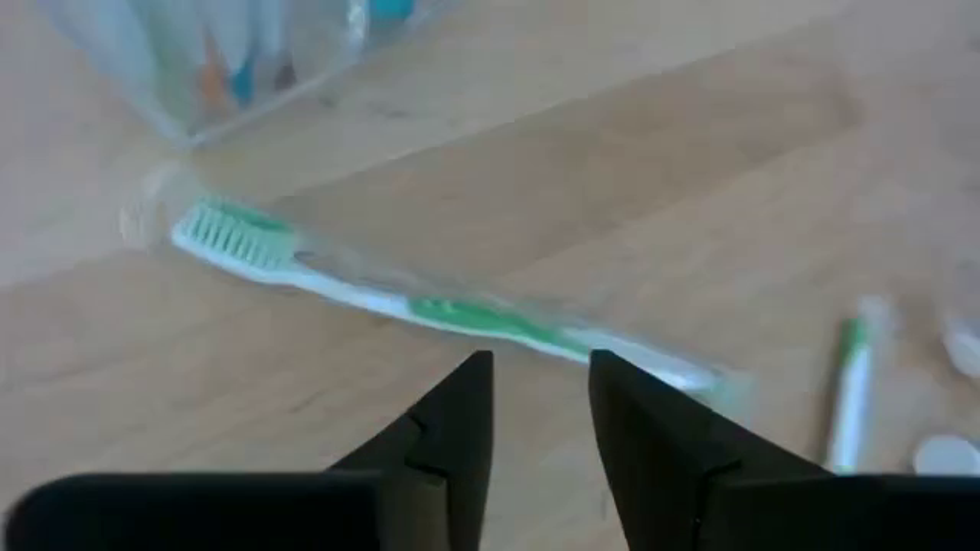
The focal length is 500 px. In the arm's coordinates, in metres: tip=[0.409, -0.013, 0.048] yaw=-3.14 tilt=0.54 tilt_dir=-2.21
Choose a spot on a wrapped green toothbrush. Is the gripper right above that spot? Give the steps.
Wrapped green toothbrush: pixel (415, 300)
Where the gripper would land: (473, 353)
Gap right in the picture ≈ -0.019 m
Gap up in the picture ≈ 0.016 m
Picture right, in the arm's axes = (cos(yaw), sin(yaw)) = (cos(-3.14), sin(-3.14)) = (-1.000, -0.002)
Picture up, in the arm's axes = (-sin(yaw), cos(yaw)) = (0.002, -1.000)
Move = gap right * picture right + gap up * picture up = -0.019 * (-1.000, -0.002) + 0.016 * (0.002, -1.000) = (0.019, -0.016) m
Goal = tip + move = (0.409, -0.013) + (0.019, -0.016) = (0.428, -0.029) m
Length of the move = sqrt(0.019^2 + (-0.016)^2) = 0.025 m
Lined up (within 0.02 m)? 0.025 >= 0.02, so no
